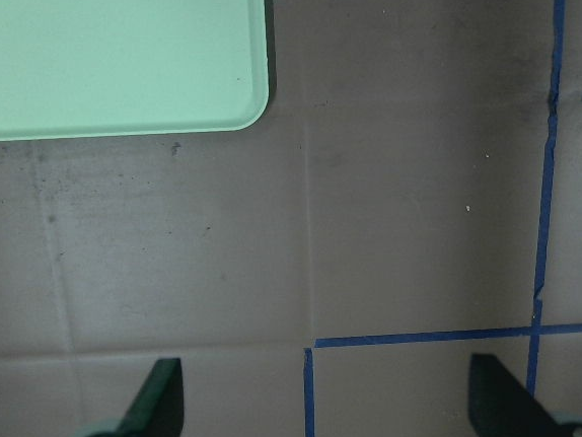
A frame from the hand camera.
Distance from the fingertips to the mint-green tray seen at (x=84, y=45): 36.7 cm.
